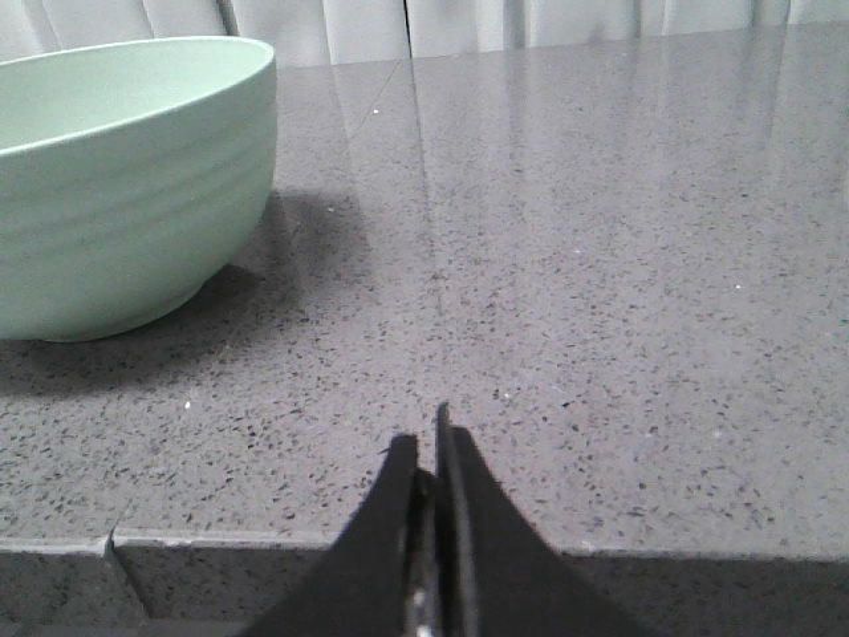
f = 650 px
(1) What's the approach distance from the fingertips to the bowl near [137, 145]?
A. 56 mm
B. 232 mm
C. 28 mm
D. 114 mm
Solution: D
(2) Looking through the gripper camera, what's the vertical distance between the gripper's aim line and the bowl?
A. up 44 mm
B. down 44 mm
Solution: A
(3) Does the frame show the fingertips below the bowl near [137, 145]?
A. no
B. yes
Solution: B
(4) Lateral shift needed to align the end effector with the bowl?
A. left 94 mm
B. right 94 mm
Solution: A
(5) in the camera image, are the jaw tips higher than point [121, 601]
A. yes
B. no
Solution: A
